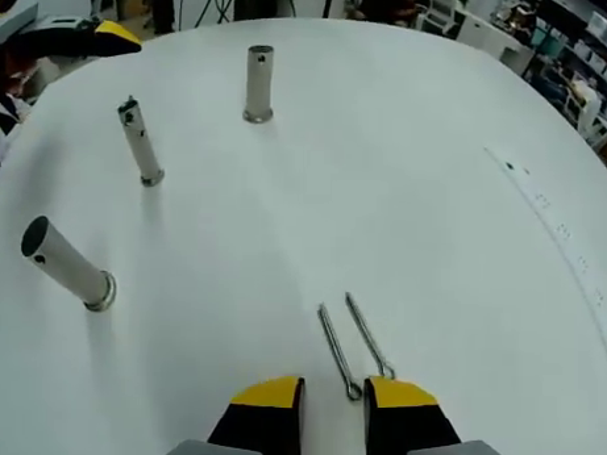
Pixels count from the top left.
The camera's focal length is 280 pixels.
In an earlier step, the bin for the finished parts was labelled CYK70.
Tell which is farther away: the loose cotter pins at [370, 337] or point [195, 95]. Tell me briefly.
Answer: point [195, 95]
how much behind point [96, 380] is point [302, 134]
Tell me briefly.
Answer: I'd say 116 mm.
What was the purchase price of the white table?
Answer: The photo does not show what the table cost, so its price cannot be determined.
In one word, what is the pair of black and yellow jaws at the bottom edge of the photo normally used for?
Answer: Gripping
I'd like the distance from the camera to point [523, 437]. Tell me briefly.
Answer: That's 96 mm.
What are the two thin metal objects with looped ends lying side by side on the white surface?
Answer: Cotter pins
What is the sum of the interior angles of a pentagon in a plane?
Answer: The interior angles of a pentagon in a plane sum to 540 degrees.
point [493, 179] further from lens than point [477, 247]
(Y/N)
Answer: Y.
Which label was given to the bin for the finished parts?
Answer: The bin for the finished parts was labelled CYK70.
